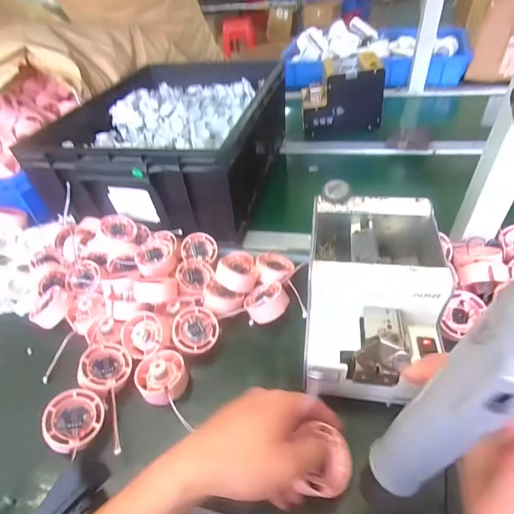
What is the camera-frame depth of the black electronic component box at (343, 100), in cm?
83.6
